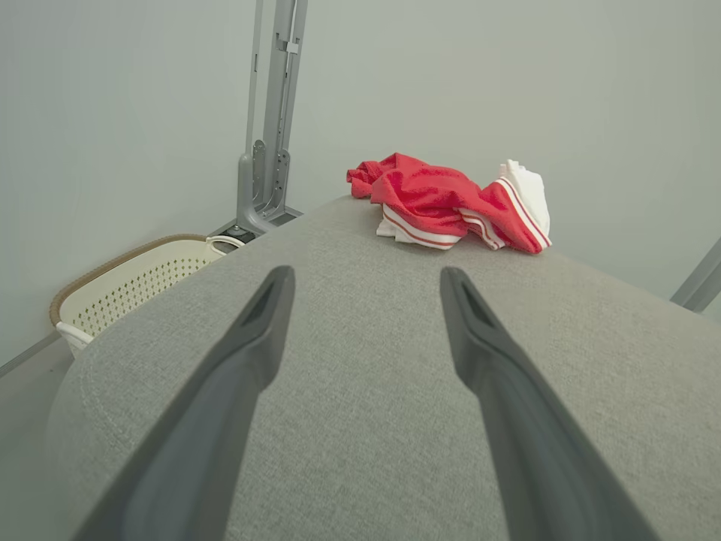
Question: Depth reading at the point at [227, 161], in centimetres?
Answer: 78.3 cm

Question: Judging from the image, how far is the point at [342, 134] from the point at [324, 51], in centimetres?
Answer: 16.8 cm

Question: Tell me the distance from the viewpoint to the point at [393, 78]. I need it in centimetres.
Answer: 70.9 cm

